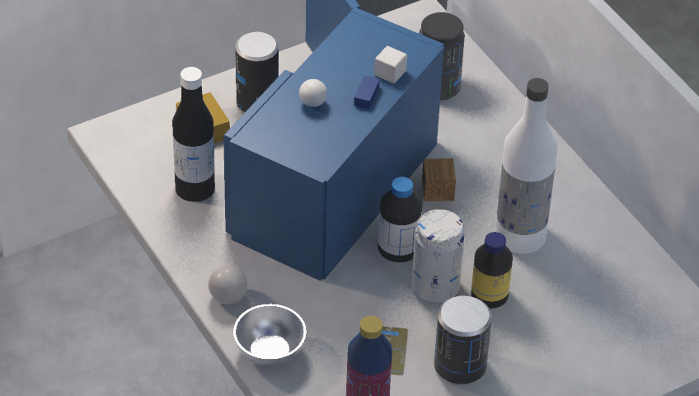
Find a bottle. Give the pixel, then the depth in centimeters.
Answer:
(527, 175), 314.8 centimeters

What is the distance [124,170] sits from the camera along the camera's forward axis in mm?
3364

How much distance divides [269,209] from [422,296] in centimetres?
25.2

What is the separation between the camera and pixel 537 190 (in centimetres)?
317.3

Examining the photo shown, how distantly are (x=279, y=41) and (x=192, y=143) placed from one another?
2.857ft

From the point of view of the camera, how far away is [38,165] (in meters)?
3.956

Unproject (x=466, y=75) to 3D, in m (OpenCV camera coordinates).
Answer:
(0.186, -0.195, 3.533)

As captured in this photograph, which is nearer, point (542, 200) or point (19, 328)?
point (542, 200)

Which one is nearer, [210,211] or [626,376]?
[626,376]

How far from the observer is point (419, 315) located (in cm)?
317.4

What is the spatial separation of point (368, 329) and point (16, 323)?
120.1 centimetres

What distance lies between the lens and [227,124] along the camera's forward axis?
3.394 meters

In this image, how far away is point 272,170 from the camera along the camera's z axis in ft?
10.217

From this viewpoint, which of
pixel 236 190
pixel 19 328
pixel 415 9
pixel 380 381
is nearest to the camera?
pixel 380 381

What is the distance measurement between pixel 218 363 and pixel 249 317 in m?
0.794

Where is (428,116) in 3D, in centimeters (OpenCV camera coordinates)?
(11.8, -12.2, 333.5)

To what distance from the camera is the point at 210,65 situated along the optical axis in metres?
4.019

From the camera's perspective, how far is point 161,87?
157.14 inches
